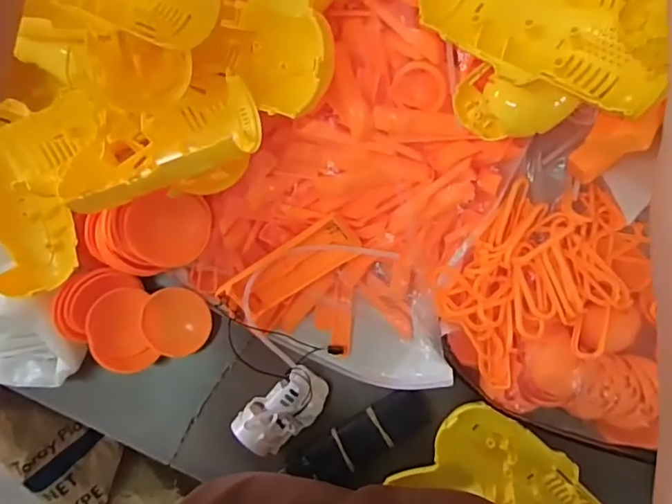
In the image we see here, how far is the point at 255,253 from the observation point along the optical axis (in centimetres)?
40.3

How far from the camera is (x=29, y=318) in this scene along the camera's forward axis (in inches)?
15.85

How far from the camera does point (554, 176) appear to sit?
0.37m

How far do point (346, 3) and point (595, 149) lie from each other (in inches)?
6.90

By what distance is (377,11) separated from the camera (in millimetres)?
328

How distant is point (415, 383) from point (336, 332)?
2.80 inches

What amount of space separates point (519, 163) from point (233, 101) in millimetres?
190

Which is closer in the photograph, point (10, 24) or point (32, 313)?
point (10, 24)

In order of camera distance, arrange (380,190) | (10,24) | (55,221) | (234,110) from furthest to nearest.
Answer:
(55,221) → (380,190) → (234,110) → (10,24)

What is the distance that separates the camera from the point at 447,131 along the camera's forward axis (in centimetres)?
33.8

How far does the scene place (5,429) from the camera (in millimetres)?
635

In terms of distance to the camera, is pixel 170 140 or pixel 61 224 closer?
pixel 170 140

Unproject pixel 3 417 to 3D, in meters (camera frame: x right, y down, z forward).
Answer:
(-0.389, 0.194, 0.631)

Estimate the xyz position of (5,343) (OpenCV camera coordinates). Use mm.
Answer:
(-264, 73, 430)

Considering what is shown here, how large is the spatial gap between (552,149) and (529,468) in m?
0.23

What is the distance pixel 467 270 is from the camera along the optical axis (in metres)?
0.37

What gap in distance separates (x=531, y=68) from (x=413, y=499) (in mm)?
241

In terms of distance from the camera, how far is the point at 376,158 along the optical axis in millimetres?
356

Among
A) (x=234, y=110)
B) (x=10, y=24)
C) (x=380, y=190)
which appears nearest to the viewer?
(x=10, y=24)

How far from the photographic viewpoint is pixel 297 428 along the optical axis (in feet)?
1.34

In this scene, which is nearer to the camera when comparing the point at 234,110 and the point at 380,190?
the point at 234,110

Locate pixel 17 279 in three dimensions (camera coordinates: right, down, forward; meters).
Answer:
(-0.237, 0.020, 0.402)

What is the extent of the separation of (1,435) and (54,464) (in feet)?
0.26
